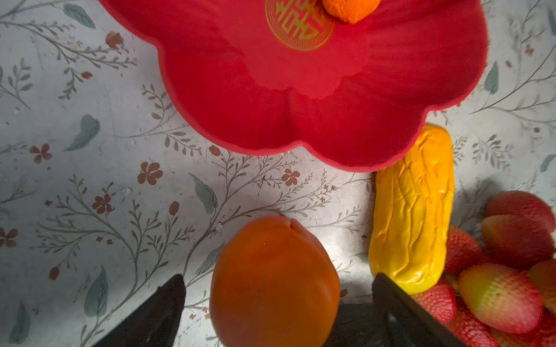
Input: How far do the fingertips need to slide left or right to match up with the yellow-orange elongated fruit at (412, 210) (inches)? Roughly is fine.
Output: right by 4 in
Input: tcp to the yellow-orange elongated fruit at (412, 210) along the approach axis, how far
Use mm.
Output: 47 mm
